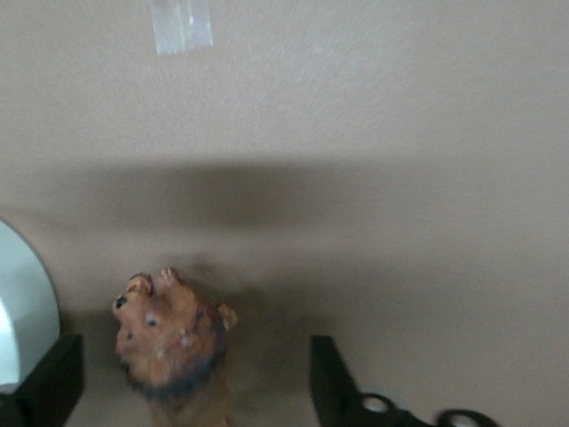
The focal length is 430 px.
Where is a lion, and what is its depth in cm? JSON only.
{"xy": [174, 355], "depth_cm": 13.1}
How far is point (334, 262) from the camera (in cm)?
18.5
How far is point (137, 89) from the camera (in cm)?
17.8
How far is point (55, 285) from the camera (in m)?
0.194
